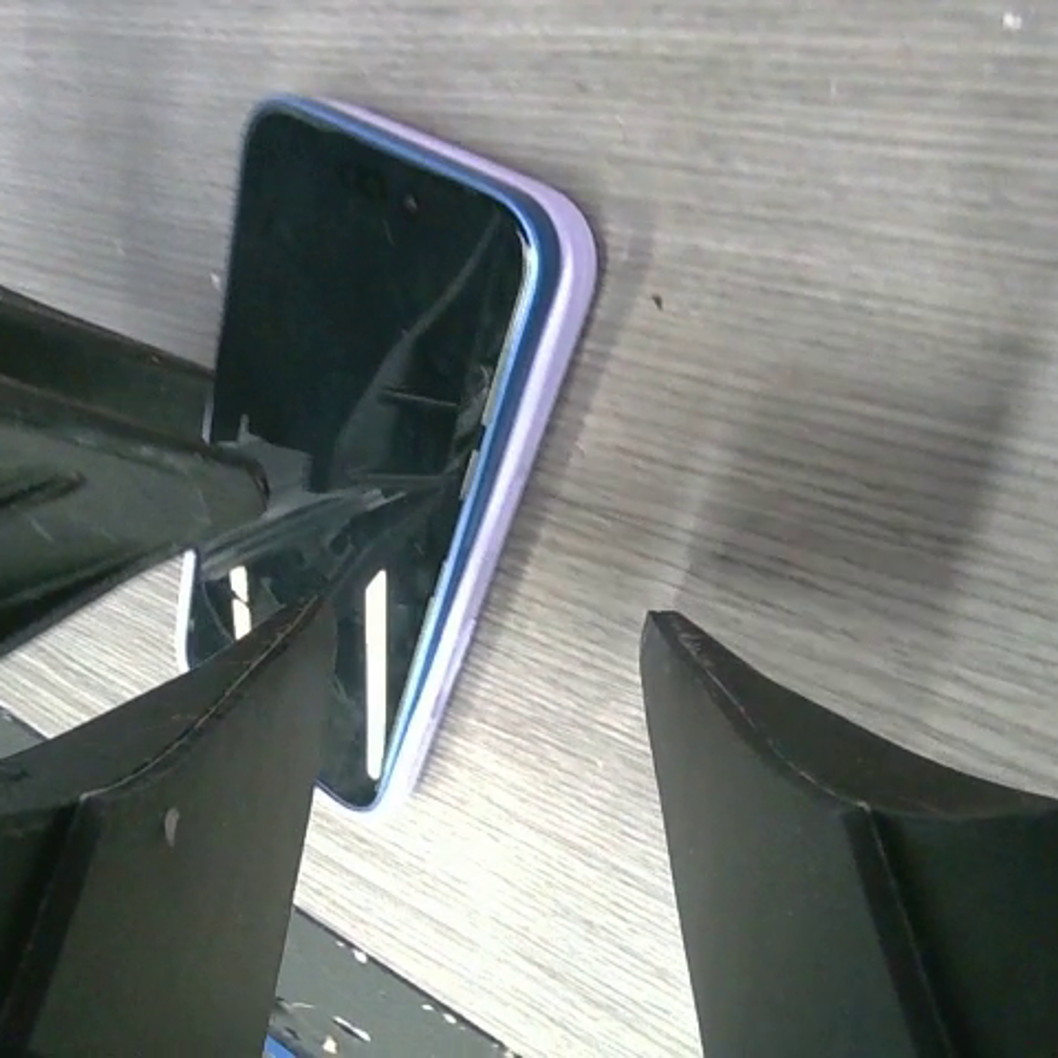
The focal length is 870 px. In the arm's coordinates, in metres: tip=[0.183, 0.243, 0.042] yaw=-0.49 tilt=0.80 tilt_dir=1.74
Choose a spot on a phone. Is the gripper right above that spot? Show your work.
Phone: pixel (380, 236)
Going straight down, the gripper lands at: (561, 586)
Gap right in the image ≈ -0.025 m
Gap up in the image ≈ 0.066 m
Image right, in the arm's axes = (cos(yaw), sin(yaw)) = (cos(-0.49), sin(-0.49)) = (0.882, -0.471)
Image up, in the arm's axes = (-sin(yaw), cos(yaw)) = (0.471, 0.882)
Move = gap right × image right + gap up × image up = -0.025 × (0.882, -0.471) + 0.066 × (0.471, 0.882) = (0.009, 0.070) m
Target = tip + move = (0.183, 0.243) + (0.009, 0.070) = (0.192, 0.313) m
Distance to move = √(0.009² + 0.070²) = 0.071 m
Lined up (within 0.02 m)? 0.071 ≥ 0.02, so no
